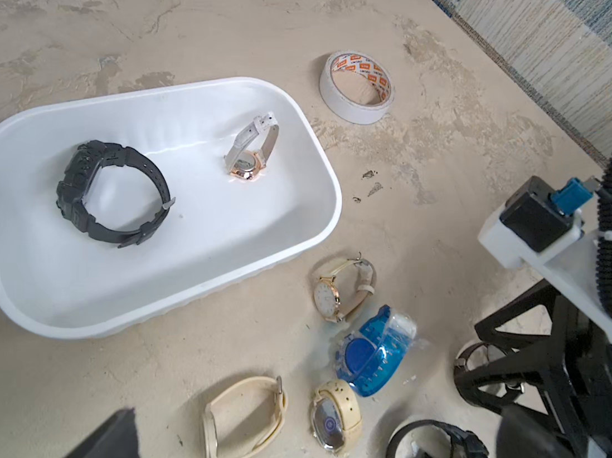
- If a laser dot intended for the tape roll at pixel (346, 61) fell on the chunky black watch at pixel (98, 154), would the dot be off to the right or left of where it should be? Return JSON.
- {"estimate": "left"}
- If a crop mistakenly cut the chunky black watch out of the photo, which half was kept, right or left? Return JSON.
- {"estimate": "right"}
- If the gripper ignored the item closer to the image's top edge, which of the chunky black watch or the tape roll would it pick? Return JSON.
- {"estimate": "the chunky black watch"}
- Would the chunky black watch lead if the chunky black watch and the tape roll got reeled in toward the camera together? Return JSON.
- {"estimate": "yes"}
